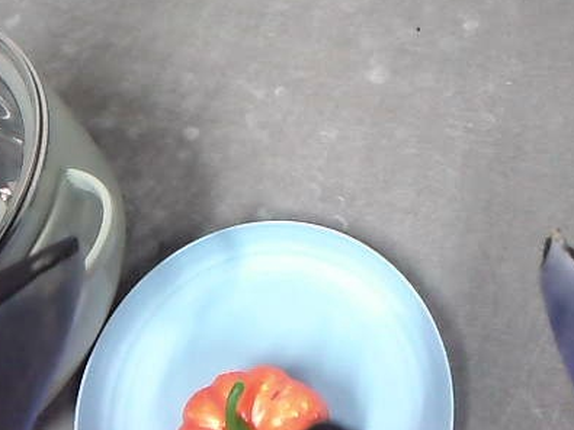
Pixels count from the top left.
**Question:** How far does the arm still need to advance before the fingertips are even with the plate at (275, 307), in mm?
**Answer:** 215 millimeters

**Question:** Approach-axis distance from fingertips to the pumpkin at (247, 422), please. Give it in mm.
**Answer:** 123 millimeters

**Question:** Align with the pumpkin at (247, 422): left or right?
**Answer:** left

**Question:** The plate at (275, 307), left or right of the fingertips, and how much, in mm?
**Answer:** left: 24 millimeters

